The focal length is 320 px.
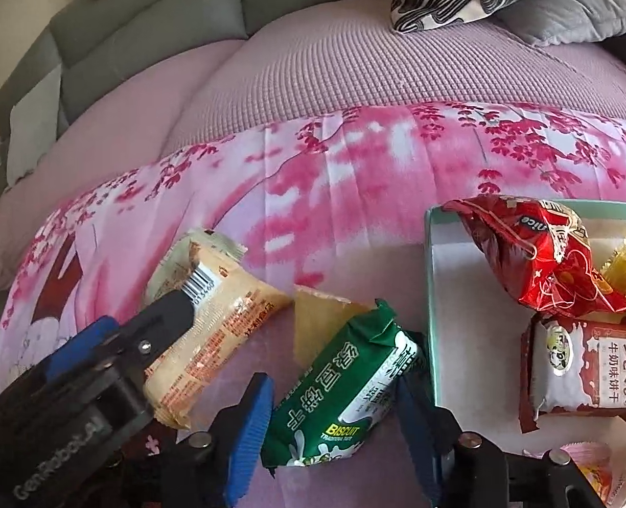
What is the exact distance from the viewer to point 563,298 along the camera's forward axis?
0.097 metres

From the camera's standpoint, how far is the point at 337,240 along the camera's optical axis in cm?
18.6

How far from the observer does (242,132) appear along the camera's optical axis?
295mm

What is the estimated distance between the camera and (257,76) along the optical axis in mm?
363

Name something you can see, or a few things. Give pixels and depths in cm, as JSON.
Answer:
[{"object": "green biscuit packet", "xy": [346, 392], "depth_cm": 10.3}, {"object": "red bag", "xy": [530, 255], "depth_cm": 8.3}, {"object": "orange-print packet", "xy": [218, 326], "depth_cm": 14.8}, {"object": "pale yellow packet", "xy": [321, 316], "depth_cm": 13.0}]

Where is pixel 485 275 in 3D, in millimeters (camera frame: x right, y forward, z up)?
(90, 147, -9)

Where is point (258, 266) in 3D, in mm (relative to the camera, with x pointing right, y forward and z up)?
(-34, 193, -8)

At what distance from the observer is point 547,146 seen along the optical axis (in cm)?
18.0

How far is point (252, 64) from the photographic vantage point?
1.311 feet

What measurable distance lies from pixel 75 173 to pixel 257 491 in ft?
2.069

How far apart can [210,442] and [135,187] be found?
0.317 m

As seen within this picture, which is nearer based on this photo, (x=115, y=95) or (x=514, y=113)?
(x=514, y=113)

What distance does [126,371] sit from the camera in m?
0.071

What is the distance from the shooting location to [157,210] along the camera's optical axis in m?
0.260

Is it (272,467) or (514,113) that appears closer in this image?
(272,467)

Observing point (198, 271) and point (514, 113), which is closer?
point (198, 271)

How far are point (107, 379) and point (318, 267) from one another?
0.429 feet
